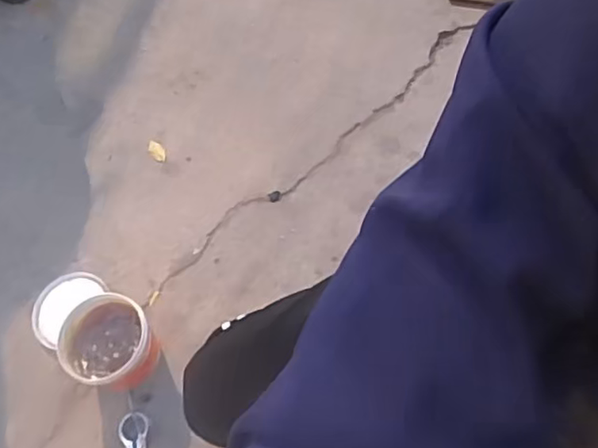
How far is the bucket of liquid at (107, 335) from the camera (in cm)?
88.9
